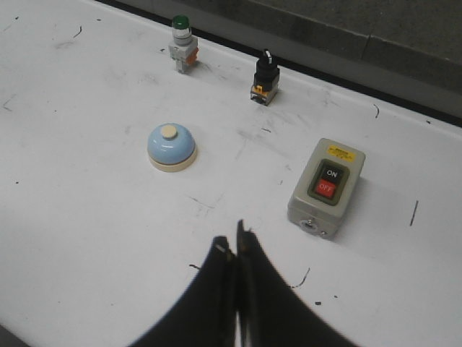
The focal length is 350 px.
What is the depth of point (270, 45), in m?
0.55
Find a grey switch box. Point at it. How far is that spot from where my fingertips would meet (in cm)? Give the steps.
Where the fingertips would meet: pixel (238, 262), depth ≈ 11.7 cm
Grey switch box: pixel (318, 204), depth ≈ 36.4 cm
Forward = object depth - fingertip depth = 36.4 - 11.7 = 24.7 cm
Right of the fingertips ≈ 8.9 cm
Down from the fingertips ≈ 0.8 cm
Distance = √(forward² + right² + down²) = √(24.7² + 8.9² + 0.8²) = 26.3 cm
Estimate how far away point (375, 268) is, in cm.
37.8
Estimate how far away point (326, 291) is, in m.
0.36
